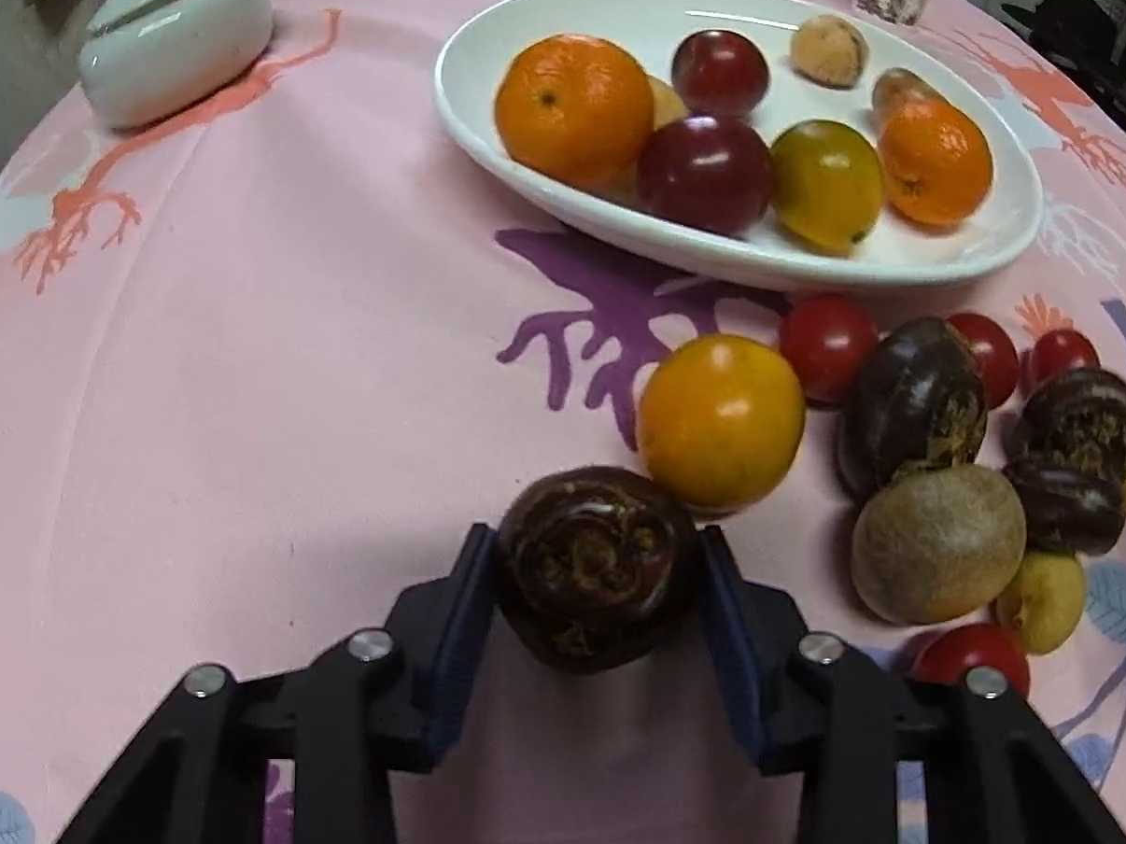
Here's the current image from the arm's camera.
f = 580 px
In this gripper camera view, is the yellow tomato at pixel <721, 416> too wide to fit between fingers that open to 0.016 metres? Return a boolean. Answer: True
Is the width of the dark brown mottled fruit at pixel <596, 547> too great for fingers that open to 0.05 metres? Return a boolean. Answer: False
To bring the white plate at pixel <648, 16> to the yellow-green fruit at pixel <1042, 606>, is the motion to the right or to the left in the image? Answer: right
